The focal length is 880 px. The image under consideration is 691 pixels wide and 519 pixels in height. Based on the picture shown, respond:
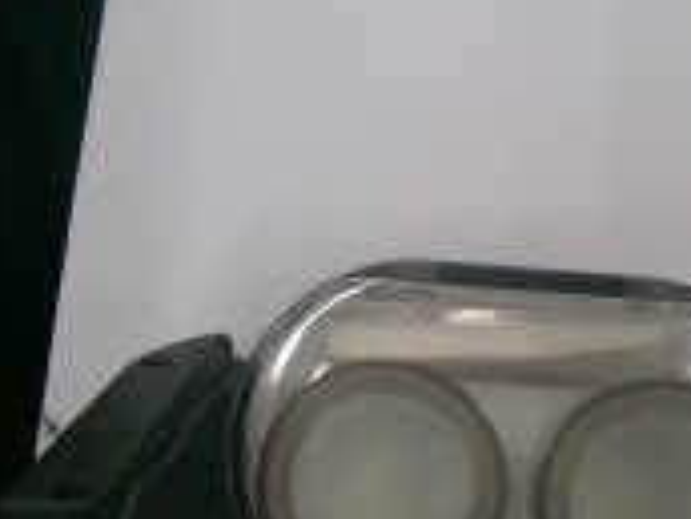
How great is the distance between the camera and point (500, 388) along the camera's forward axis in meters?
0.082

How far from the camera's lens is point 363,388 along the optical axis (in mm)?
80

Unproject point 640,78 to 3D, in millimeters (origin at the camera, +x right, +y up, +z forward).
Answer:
(46, 28, 133)

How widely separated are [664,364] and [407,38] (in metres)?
0.074

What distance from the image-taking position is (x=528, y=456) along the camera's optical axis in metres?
0.079

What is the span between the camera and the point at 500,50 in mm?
135

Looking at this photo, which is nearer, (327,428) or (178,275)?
(327,428)

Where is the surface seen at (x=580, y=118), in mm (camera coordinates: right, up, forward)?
(36, 21, 132)

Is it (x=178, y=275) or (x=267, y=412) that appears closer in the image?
(x=267, y=412)

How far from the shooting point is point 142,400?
8.1 centimetres

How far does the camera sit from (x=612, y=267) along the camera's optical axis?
12.6cm

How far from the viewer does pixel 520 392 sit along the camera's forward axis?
8.2 centimetres

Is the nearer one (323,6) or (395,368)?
(395,368)

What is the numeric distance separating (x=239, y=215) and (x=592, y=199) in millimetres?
52

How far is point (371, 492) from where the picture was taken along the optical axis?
77 millimetres

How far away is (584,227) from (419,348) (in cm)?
5.3

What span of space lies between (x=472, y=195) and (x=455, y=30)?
0.026m

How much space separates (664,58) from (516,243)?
0.038 metres

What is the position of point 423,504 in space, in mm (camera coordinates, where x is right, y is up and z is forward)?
(7, -22, 76)

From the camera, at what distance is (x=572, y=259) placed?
0.127m
